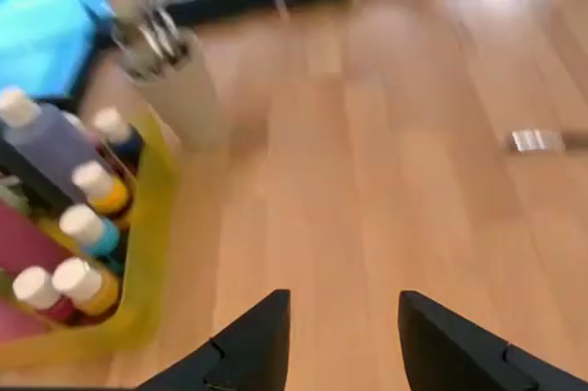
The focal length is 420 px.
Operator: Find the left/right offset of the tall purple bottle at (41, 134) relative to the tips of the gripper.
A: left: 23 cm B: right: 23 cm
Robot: A
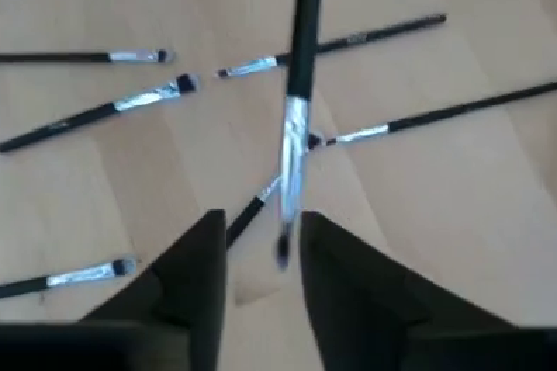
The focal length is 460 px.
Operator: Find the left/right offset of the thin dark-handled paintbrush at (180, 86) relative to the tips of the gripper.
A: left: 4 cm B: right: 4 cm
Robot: A
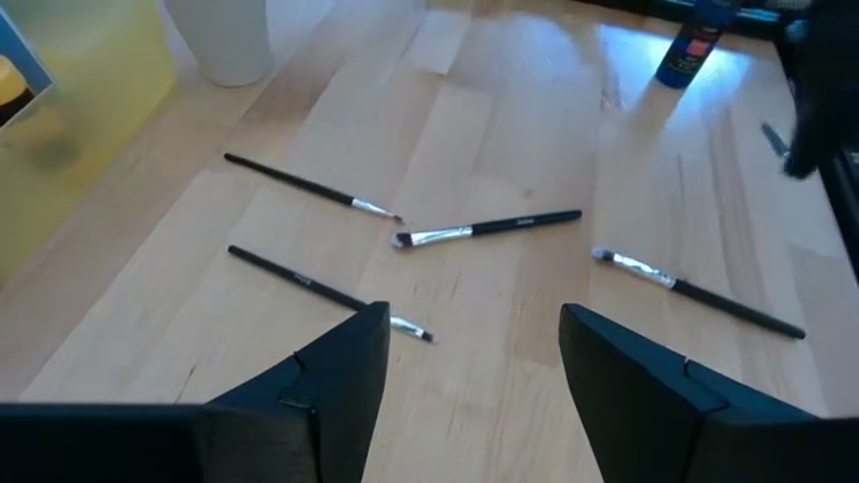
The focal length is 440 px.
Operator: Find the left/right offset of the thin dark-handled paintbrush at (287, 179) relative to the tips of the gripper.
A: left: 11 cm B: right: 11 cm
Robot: A
